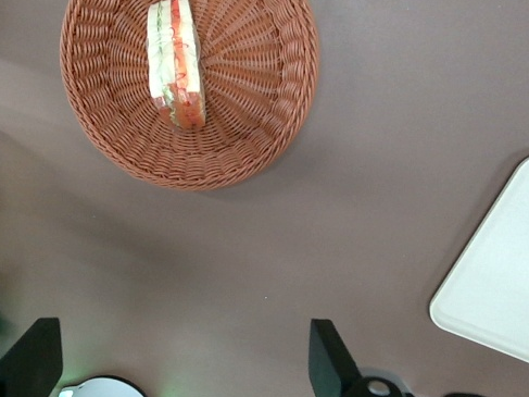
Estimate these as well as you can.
Prompt: When adding a border on one side to centre the sandwich, which side gets the border, right or left?
Response: left

Prompt: Suppose the photo fades out column by column, beginning on the left. Is the sandwich gone before the middle of the picture?
Response: yes

